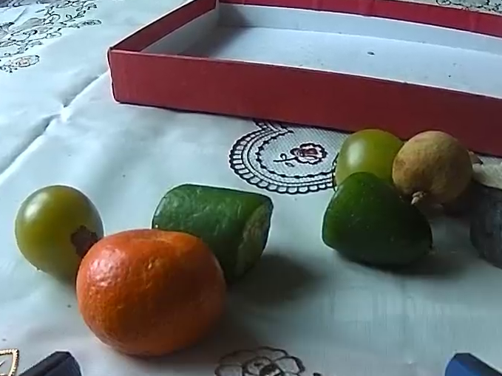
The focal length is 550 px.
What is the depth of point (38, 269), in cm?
20.0
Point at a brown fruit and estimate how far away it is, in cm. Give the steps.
Pixel: (432, 169)
Endpoints: (404, 144), (463, 195)
Size in pixels = √((463 − 404)² + (195 − 144)²) = 78 px
Physical size ≈ 3.0 cm
Distance from the camera = focal length × physical size / size in pixels = 550 × 3.0 / 78 = 21.2 cm
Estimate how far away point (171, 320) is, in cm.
15.0
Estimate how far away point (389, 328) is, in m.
0.175
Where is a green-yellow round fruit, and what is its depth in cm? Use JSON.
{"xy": [58, 228], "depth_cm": 18.5}
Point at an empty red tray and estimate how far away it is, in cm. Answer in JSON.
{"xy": [376, 100], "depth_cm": 27.1}
